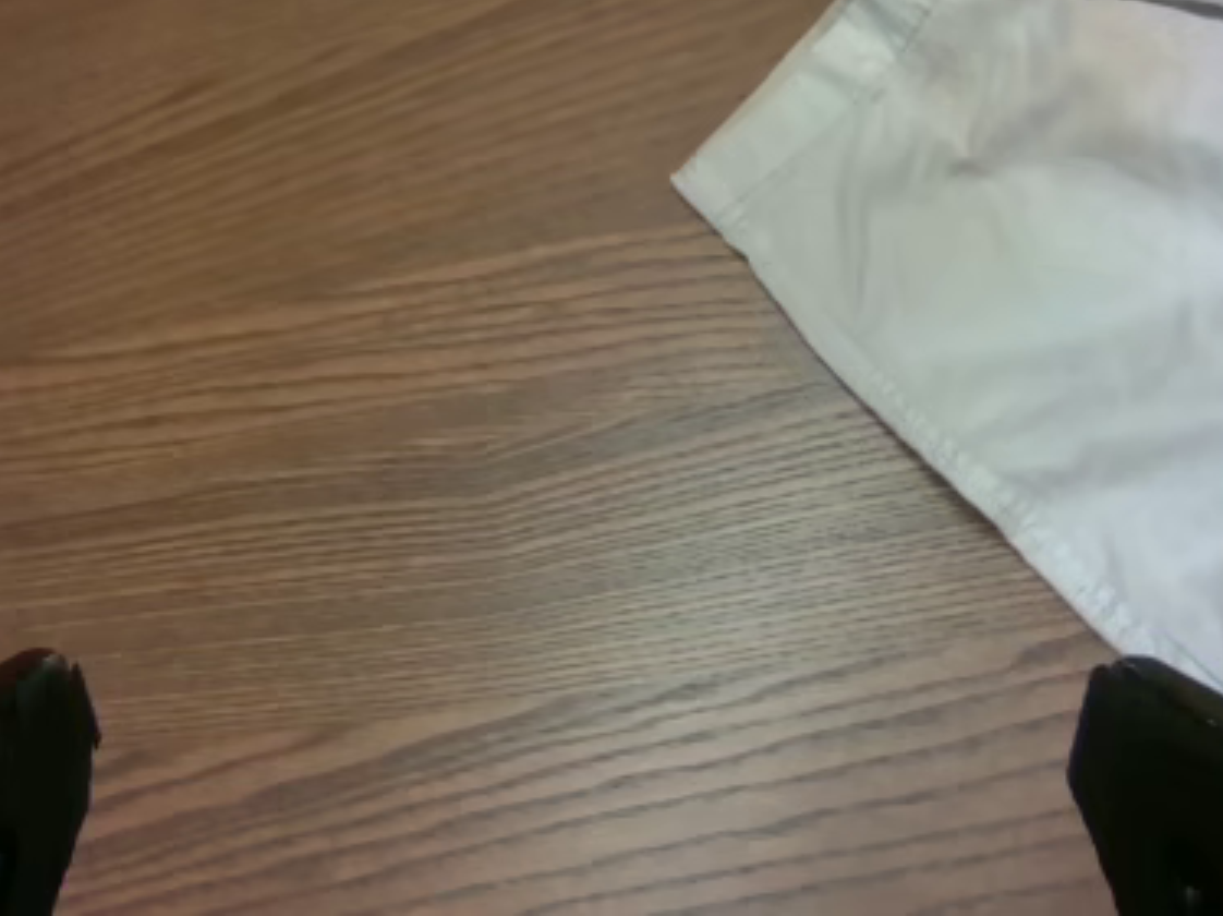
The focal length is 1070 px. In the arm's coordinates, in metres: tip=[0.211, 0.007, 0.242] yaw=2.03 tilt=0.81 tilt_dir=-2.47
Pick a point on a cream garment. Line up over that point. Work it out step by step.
Cream garment: at (1185, 227)
Going straight down, the gripper lands at: (769, 722)
Gap right in the picture ≈ 0.142 m
Gap up in the picture ≈ 0.149 m
Picture right, in the arm's axes = (cos(yaw), sin(yaw)) = (cos(2.03), sin(2.03)) = (-0.443, 0.896)
Picture up, in the arm's axes = (-sin(yaw), cos(yaw)) = (-0.896, -0.443)
Move = gap right × picture right + gap up × picture up = 0.142 × (-0.443, 0.896) + 0.149 × (-0.896, -0.443) = (-0.196, 0.061) m
New position = tip + move = (0.211, 0.007) + (-0.196, 0.061) = (0.015, 0.068) m
Distance to move = √((-0.196)² + 0.061²) = 0.205 m
Lined up before moving (within 0.02 m)? 0.205 ≥ 0.02, so no
